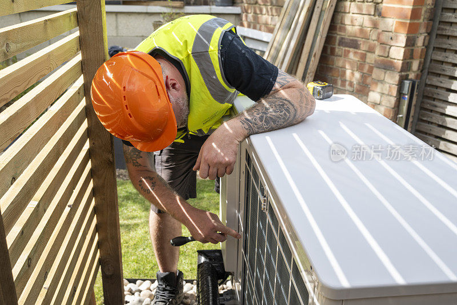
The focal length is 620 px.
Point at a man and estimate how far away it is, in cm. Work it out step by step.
Pixel: (190, 122)
Edges: (153, 303), (213, 17)
Span in pixels = √((213 − 153)² + (303 − 17)²) = 292 px
True span ≈ 100.3 cm
Distance = focal length × true span / span in pixels = 620 × 100.3 / 292 = 213.0 cm
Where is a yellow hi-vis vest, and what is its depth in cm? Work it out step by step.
Pixel: (197, 66)
Edges: (183, 17), (215, 128)
Span in pixels = √((215 − 183)² + (128 − 17)²) = 116 px
True span ≈ 40.3 cm
Distance = focal length × true span / span in pixels = 620 × 40.3 / 116 = 215.4 cm
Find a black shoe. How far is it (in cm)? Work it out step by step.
Pixel: (168, 289)
Edges: (163, 304), (178, 270)
Span in pixels = √((178 − 163)² + (304 − 270)²) = 37 px
True span ≈ 16.6 cm
Distance = focal length × true span / span in pixels = 620 × 16.6 / 37 = 278.2 cm
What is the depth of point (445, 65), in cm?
305.7
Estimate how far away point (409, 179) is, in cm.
158.9
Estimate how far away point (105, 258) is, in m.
2.520
